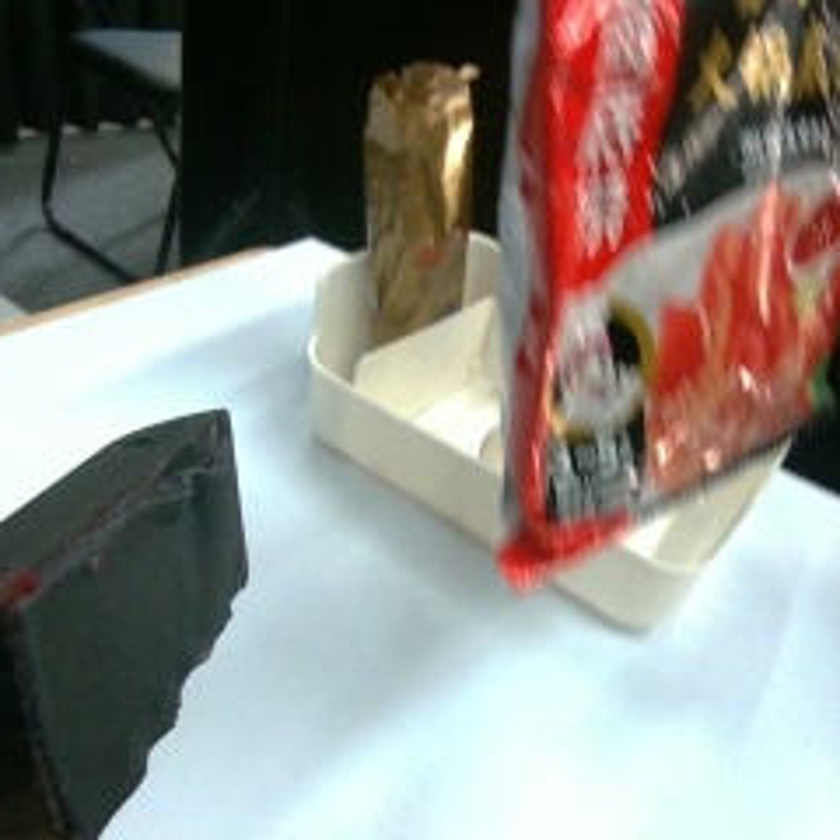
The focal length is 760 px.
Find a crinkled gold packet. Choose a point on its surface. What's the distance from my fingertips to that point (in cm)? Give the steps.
Where the fingertips would meet: pixel (597, 471), depth ≈ 11.4 cm
Crinkled gold packet: pixel (418, 187), depth ≈ 37.0 cm
Forward = object depth - fingertip depth = 37.0 - 11.4 = 25.6 cm
Right of the fingertips ≈ -6.5 cm
Down from the fingertips ≈ -12.1 cm
Straight-line distance = sqrt(forward^2 + right^2 + down^2) = sqrt(25.6^2 + (-6.5)^2 + (-12.1)^2) = 29.1 cm
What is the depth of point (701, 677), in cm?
34.7
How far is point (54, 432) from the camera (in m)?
0.362
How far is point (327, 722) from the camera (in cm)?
28.0
